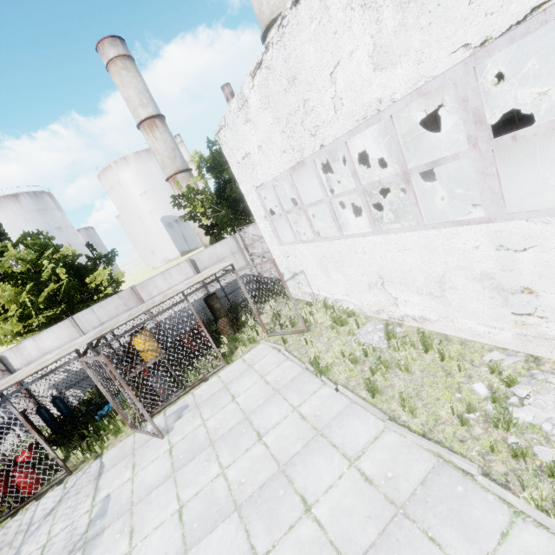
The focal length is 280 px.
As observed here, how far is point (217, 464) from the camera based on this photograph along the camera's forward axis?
615 centimetres

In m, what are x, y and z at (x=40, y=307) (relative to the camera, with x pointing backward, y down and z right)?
(-13.28, 1.43, -11.35)

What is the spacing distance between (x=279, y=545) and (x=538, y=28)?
302 inches

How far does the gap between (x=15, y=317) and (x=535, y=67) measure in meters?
37.3

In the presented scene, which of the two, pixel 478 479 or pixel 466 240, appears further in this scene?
pixel 466 240

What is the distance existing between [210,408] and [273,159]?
794 cm

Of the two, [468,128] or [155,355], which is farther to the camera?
[155,355]

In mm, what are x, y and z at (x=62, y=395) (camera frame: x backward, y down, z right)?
(-12617, 5343, -9798)

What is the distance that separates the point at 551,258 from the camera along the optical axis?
4.25m

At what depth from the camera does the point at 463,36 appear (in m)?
3.80

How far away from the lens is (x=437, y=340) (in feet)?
21.8

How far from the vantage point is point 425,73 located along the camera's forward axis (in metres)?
4.38

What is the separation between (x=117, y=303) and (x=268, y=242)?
25.9 ft

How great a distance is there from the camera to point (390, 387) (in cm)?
600

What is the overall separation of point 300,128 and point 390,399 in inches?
268

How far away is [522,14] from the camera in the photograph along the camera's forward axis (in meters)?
3.28

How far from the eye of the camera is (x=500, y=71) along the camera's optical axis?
14.2m

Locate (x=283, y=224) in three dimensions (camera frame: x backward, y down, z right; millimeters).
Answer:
(-12914, -2482, 262)

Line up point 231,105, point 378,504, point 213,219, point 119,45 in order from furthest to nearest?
point 119,45 → point 213,219 → point 231,105 → point 378,504

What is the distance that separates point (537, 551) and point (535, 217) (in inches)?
166

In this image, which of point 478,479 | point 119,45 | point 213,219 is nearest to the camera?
point 478,479

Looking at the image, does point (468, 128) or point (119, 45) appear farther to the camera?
point (119, 45)

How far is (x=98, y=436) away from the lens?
30.9 ft
